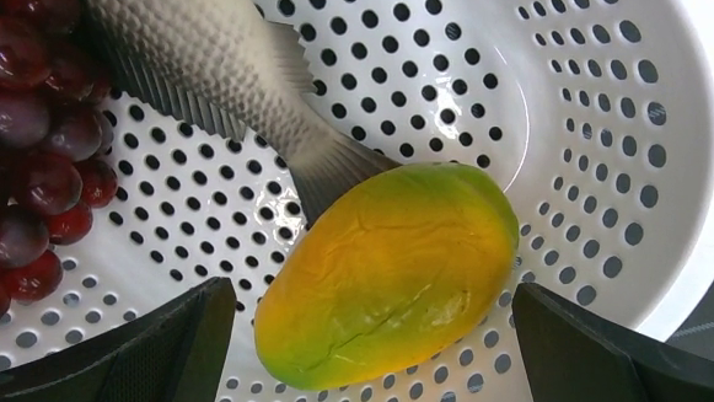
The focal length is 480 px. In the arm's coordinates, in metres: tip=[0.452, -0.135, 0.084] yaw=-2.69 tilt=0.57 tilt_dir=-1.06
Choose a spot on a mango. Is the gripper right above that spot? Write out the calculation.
Mango: at (396, 245)
Going straight down, the gripper lands at: (373, 286)
Offset right in the picture: about 0.007 m
Offset up in the picture: about 0.013 m
Picture right, in the arm's axes = (cos(yaw), sin(yaw)) = (cos(-2.69), sin(-2.69)) = (-0.900, -0.436)
Picture up, in the arm's axes = (-sin(yaw), cos(yaw)) = (0.436, -0.900)
Move = offset right * picture right + offset up * picture up = 0.007 * (-0.900, -0.436) + 0.013 * (0.436, -0.900) = (-0.001, -0.015) m
Target = tip + move = (0.452, -0.135) + (-0.001, -0.015) = (0.451, -0.150) m
Length of the move = sqrt((-0.001)^2 + (-0.015)^2) = 0.015 m
Lined up (within 0.02 m)? 0.015 < 0.02, so yes
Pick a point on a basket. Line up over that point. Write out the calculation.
Basket: at (677, 116)
Going straight down, the gripper lands at: (373, 286)
Offset right in the picture: about 0.077 m
Offset up in the picture: about 0.054 m
Picture right, in the arm's axes = (cos(yaw), sin(yaw)) = (cos(-2.69), sin(-2.69)) = (-0.900, -0.436)
Picture up, in the arm's axes = (-sin(yaw), cos(yaw)) = (0.436, -0.900)
Move = offset right * picture right + offset up * picture up = 0.077 * (-0.900, -0.436) + 0.054 * (0.436, -0.900) = (-0.046, -0.082) m
Target = tip + move = (0.452, -0.135) + (-0.046, -0.082) = (0.406, -0.217) m
Length of the move = sqrt((-0.046)^2 + (-0.082)^2) = 0.094 m
Already lined up (within 0.02 m)? 0.094 >= 0.02, so no
